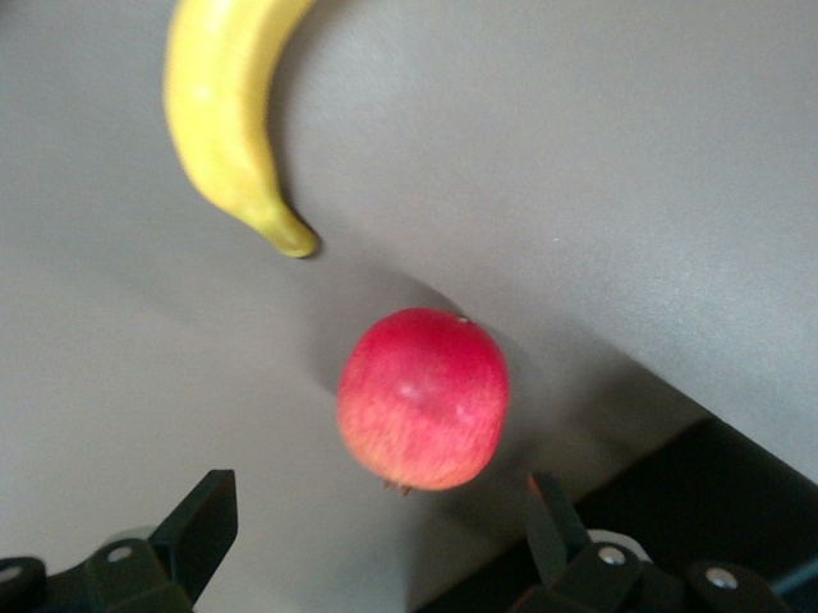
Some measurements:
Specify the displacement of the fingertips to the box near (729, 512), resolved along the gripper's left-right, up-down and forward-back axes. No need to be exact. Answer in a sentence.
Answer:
The displacement from the fingertips to the box near (729, 512) in the end-effector frame is 138 millimetres right, 22 millimetres down and 32 millimetres forward.
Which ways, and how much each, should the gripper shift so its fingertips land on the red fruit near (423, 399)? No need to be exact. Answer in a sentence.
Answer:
My fingers reach the red fruit near (423, 399) once I move 14 millimetres right, 27 millimetres up and 26 millimetres forward.
